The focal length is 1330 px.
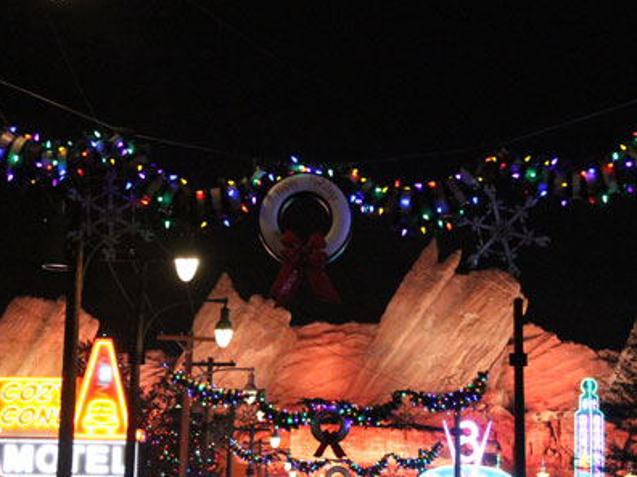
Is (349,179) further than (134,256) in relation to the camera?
No

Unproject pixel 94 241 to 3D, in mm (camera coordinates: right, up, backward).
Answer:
(-3809, -55, -22699)

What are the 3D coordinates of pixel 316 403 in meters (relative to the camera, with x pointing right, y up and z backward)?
(-0.05, -3.60, -28.94)

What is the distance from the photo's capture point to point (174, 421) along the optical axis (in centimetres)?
6544

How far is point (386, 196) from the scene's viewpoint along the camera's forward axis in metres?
15.9

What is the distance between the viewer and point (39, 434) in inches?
1167

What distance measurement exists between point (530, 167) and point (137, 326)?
48.8 feet

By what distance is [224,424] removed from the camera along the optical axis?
70022mm

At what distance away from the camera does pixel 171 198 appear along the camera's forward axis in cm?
1599

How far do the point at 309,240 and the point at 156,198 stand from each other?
193 cm

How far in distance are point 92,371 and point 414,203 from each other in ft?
52.0

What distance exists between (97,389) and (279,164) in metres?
15.2

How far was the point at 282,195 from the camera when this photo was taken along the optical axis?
16.1m

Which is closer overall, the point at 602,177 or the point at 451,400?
the point at 602,177

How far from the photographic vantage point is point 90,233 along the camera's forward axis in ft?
61.4

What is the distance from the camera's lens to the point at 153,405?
233 ft

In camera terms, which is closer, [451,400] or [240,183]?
[240,183]

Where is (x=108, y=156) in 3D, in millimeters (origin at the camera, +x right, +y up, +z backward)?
(-2471, 965, -15763)

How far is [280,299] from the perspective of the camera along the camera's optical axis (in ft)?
52.7

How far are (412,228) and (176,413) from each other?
4973 cm

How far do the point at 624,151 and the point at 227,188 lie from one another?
4.70m

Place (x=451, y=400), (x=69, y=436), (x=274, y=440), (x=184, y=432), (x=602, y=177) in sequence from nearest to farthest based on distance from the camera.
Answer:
(x=602, y=177), (x=69, y=436), (x=451, y=400), (x=184, y=432), (x=274, y=440)

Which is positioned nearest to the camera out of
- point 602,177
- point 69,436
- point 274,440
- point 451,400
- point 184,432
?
point 602,177
